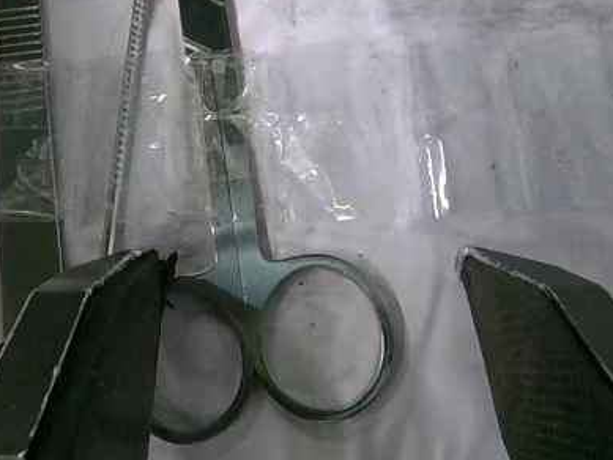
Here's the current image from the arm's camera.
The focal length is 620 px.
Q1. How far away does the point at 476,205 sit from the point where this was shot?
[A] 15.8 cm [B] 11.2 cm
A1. [B] 11.2 cm

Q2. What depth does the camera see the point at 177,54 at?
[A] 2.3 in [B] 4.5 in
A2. [B] 4.5 in

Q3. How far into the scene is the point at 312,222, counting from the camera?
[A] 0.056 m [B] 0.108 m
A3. [B] 0.108 m

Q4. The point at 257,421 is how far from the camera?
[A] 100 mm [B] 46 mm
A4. [A] 100 mm

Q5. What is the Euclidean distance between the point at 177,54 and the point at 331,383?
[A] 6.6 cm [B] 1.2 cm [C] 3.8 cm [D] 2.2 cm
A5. [A] 6.6 cm

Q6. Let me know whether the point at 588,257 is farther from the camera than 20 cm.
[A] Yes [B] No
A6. [B] No

